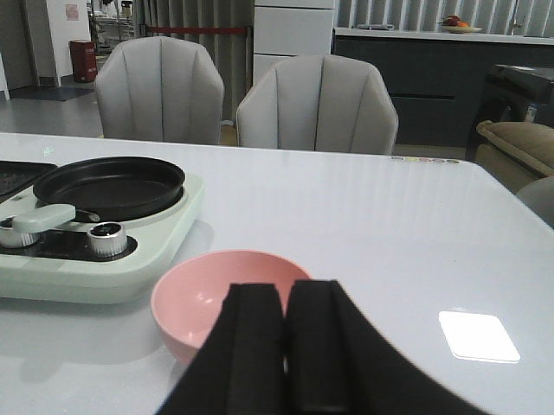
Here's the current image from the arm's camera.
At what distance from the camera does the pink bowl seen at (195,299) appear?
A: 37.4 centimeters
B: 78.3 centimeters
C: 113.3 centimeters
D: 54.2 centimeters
A
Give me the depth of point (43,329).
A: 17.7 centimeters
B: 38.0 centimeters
B
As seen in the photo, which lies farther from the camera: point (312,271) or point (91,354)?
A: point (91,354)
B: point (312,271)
B
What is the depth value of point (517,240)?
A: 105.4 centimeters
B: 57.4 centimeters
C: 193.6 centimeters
B
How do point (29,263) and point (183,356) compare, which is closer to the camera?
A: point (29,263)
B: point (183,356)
B
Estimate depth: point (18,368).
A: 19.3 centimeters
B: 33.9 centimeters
B
